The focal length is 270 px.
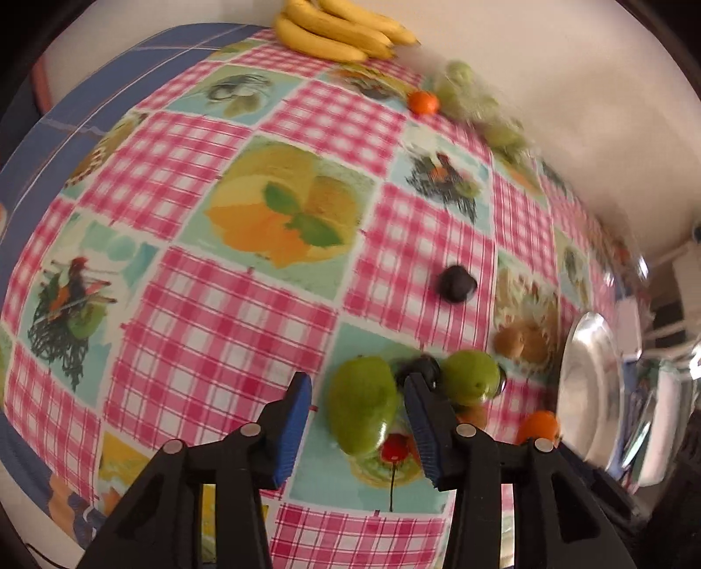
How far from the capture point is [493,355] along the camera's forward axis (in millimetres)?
200

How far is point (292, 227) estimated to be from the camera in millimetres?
173

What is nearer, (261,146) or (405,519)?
(405,519)

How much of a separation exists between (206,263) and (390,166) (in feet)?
0.573

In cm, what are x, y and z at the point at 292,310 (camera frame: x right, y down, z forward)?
(-3.8, 0.2, 15.9)

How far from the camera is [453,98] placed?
9.84 inches

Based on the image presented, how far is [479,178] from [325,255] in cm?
21.7

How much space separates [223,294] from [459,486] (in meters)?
0.151

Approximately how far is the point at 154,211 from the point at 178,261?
51 millimetres

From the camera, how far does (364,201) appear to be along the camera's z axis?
19.8cm

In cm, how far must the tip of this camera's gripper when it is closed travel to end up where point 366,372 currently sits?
0.8

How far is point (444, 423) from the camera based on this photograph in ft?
0.278

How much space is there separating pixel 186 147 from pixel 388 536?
333mm

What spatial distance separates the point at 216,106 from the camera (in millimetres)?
181

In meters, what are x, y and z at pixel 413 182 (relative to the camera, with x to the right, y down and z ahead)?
(0.053, -0.115, 0.222)

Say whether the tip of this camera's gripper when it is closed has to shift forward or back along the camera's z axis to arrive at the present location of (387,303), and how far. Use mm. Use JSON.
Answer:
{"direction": "forward", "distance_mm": 50}

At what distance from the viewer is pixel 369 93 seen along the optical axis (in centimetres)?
24.8

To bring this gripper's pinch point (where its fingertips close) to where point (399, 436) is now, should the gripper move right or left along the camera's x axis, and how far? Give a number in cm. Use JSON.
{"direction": "right", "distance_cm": 2.9}

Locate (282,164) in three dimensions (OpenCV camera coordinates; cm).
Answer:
(-5.7, -11.3, 18.4)

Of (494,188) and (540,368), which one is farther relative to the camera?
(494,188)

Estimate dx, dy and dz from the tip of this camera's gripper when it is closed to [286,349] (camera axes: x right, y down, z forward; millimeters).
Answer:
(-40, -11, 21)

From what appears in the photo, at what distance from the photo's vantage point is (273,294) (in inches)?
6.20

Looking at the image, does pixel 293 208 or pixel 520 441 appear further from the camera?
pixel 293 208

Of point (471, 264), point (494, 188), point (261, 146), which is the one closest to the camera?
point (261, 146)

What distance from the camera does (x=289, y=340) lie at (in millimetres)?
153

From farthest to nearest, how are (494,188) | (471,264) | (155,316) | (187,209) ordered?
(494,188), (471,264), (187,209), (155,316)

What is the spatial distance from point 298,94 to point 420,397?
0.298 m
